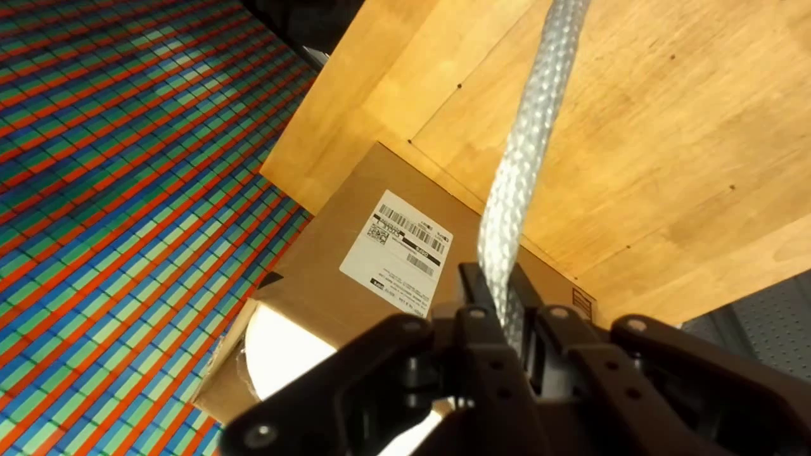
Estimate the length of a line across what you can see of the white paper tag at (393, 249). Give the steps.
Actual size ≈ 10.2 cm
Edges: (362, 229), (439, 279)
Size in the image = √((439 − 362)² + (279 − 229)²) = 92 px
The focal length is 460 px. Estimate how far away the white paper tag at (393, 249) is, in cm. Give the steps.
Depth = focal length × actual size ÷ size in the image = 460 × 10.2 ÷ 92 = 51.0 cm
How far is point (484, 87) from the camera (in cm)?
54.6
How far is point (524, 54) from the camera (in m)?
0.512
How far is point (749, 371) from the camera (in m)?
0.102
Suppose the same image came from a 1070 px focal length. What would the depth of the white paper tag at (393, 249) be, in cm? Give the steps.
Depth = focal length × actual size ÷ size in the image = 1070 × 10.2 ÷ 92 = 118.6 cm
